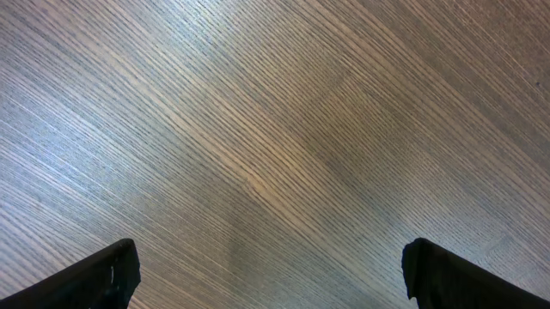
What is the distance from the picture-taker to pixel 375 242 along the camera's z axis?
198 millimetres

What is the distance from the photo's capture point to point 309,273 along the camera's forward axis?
20.3cm

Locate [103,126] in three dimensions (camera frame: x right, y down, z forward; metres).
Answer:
(-0.110, -0.018, 0.176)

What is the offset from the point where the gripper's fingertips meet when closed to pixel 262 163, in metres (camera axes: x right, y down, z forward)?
(-0.008, -0.028, 0.087)

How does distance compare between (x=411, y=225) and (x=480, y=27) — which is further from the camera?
(x=411, y=225)

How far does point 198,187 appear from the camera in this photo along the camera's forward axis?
18.6cm

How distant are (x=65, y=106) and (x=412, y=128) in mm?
219

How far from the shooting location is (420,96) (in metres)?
0.173

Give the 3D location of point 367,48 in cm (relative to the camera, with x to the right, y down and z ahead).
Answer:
(5.4, -6.4, 16.6)

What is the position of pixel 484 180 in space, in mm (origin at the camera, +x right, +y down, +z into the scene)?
(140, 17, 187)

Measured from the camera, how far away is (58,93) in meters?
0.170

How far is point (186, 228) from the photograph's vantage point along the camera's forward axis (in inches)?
7.63

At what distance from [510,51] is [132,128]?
23.7 centimetres

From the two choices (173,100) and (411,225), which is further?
(411,225)

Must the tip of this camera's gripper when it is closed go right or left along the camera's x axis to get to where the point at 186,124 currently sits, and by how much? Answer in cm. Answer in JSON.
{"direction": "left", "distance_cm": 5.6}

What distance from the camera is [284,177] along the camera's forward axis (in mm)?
185

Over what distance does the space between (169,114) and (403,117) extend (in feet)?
0.483

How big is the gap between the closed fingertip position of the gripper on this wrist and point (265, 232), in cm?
10.2

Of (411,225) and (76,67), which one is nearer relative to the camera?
(76,67)

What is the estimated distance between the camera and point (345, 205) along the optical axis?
19.0 centimetres

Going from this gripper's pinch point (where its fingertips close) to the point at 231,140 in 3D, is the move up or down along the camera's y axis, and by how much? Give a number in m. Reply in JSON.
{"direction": "up", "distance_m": 0.043}

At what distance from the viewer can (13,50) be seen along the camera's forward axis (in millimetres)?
164

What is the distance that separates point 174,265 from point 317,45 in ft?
0.587

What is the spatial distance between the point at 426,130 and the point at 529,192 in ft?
0.290

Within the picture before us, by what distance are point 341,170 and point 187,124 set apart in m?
0.103
